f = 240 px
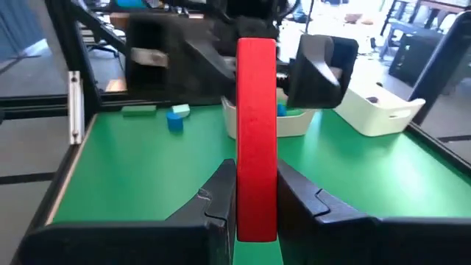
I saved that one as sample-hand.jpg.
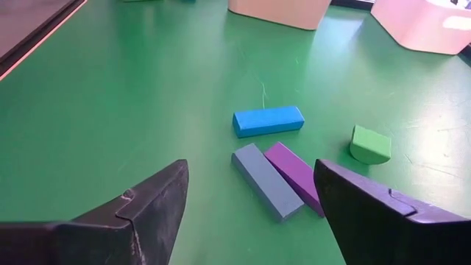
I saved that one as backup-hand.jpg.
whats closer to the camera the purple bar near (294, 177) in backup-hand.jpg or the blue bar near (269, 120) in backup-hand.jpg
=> The purple bar.
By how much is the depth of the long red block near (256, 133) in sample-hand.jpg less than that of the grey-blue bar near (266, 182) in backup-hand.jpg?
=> 0.115 m.
